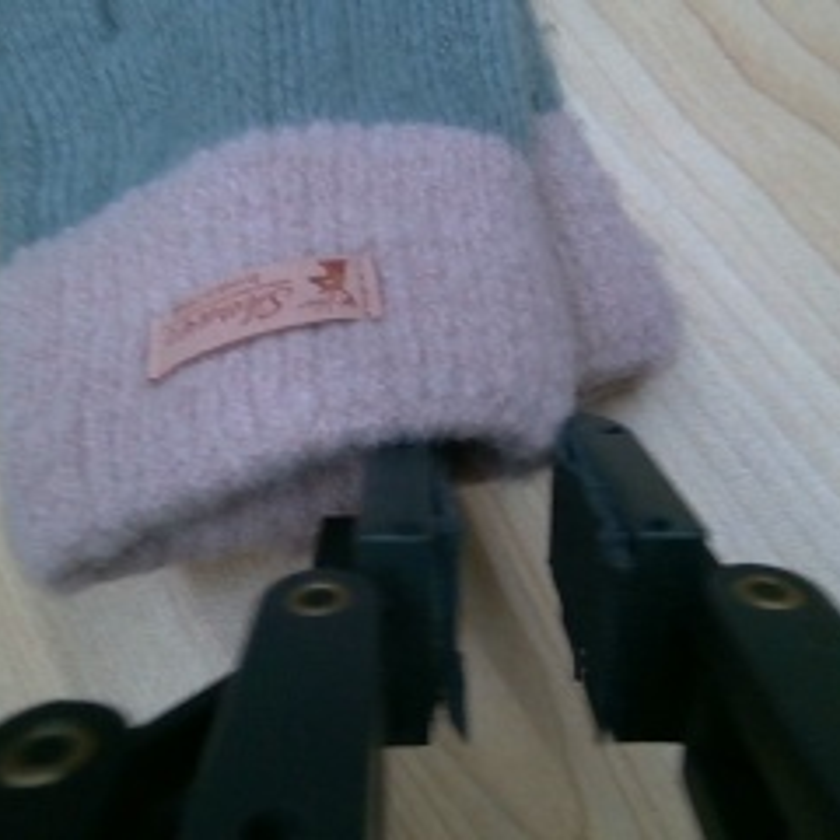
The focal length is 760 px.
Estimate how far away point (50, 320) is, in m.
0.09
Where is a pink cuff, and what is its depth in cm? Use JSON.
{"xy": [302, 351], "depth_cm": 8.7}
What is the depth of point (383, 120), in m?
0.12
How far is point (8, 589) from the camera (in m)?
0.13
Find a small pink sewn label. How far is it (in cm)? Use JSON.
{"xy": [264, 313], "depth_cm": 10.4}
